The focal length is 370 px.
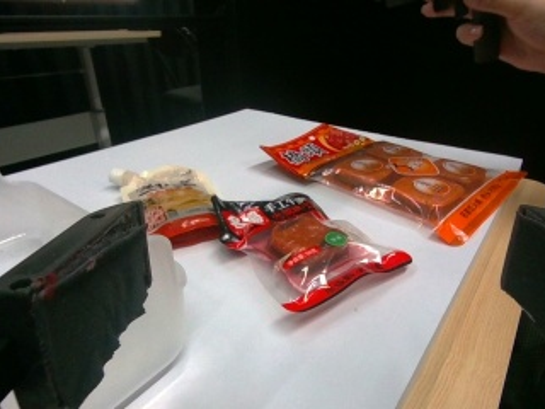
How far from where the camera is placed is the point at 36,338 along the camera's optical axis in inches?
2.30

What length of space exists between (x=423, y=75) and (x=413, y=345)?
106.2cm

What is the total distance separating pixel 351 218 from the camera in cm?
35.7

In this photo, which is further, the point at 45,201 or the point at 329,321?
the point at 45,201

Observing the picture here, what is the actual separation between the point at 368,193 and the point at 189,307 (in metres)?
0.220

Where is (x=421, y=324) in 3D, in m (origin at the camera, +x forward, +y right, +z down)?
(0.232, 0.096, 0.077)

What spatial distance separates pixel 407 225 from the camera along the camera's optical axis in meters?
0.344

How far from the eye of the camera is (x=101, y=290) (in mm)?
73

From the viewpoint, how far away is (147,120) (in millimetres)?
2510

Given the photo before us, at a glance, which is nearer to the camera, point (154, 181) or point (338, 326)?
point (338, 326)

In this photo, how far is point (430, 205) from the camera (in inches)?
13.60

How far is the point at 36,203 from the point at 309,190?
25.8 centimetres

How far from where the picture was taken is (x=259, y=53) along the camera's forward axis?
1.498 m

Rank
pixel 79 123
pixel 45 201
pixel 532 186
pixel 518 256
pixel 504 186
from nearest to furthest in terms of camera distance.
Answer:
pixel 518 256 < pixel 45 201 < pixel 504 186 < pixel 532 186 < pixel 79 123

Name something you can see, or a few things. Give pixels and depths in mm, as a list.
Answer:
- small red pouch [305, 247]: 273 mm

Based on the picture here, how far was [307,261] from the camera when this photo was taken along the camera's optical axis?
0.263 meters

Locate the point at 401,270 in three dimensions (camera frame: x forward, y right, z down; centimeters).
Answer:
(28.3, 10.0, 5.1)

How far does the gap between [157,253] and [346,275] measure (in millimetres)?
133
